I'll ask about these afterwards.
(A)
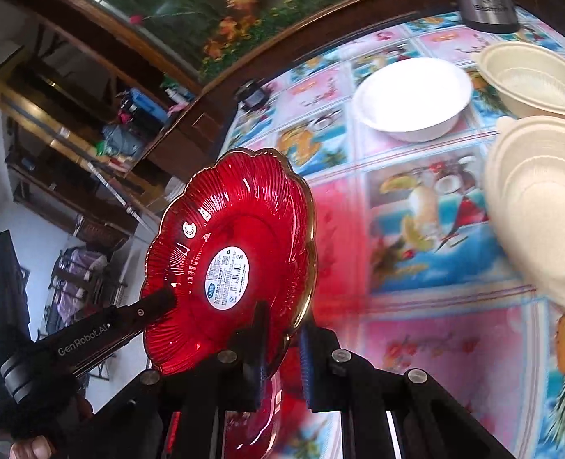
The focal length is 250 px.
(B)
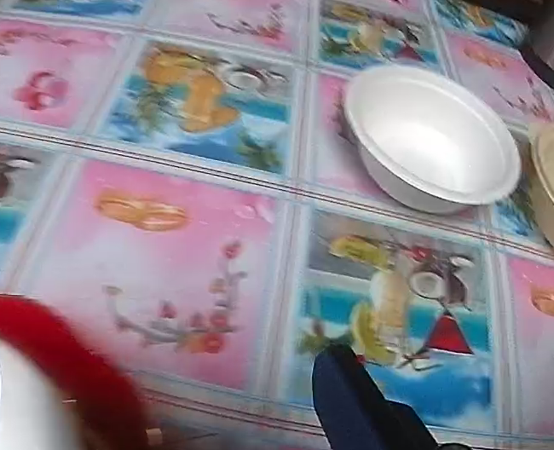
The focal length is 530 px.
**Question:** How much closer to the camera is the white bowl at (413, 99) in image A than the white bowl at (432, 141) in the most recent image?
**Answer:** 14.8 cm

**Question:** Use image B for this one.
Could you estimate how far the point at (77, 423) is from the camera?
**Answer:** 16.0 cm

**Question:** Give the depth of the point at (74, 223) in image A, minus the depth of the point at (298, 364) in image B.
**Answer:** 312.6 cm

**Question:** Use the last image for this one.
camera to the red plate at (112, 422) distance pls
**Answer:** 19.0 cm

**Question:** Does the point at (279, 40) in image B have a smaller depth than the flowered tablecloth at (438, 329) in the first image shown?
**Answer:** no

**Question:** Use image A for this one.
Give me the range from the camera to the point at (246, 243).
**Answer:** 16.6 cm

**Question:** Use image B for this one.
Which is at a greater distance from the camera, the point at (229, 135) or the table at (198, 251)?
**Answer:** the point at (229, 135)

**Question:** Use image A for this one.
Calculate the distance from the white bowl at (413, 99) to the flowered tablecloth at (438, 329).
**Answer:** 24.4 cm

